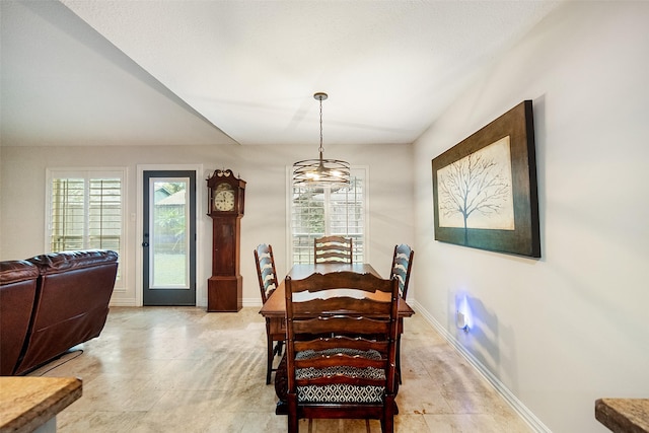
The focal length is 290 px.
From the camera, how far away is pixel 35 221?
4523mm

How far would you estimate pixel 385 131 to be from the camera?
378 cm

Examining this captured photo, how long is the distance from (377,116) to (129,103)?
2.65m

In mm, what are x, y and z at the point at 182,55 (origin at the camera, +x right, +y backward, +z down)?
(-959, -1980, -1086)

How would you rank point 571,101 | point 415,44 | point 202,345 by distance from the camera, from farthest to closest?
point 202,345 > point 415,44 > point 571,101

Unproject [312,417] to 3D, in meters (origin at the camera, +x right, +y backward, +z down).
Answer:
(-0.06, -1.40, 0.95)

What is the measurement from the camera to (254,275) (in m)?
4.39

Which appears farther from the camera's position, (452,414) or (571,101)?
(452,414)

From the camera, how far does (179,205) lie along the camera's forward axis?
447 cm

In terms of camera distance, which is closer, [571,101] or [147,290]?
[571,101]

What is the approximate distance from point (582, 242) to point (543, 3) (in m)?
1.27

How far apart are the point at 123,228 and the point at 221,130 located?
7.64 ft

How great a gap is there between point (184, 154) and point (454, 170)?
12.6ft

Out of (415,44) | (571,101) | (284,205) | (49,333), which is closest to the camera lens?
(571,101)

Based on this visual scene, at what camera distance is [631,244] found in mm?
1212

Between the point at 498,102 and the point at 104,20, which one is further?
the point at 498,102

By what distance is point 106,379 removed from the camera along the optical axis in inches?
93.0

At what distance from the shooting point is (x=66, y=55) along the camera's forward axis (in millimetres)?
2211

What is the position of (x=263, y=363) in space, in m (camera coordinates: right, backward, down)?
(-0.55, -2.62, 1.31)

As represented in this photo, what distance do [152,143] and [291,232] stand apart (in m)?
2.50

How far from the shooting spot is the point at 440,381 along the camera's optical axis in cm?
230

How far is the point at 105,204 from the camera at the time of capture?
452 cm

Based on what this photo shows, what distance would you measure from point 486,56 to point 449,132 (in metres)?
0.98
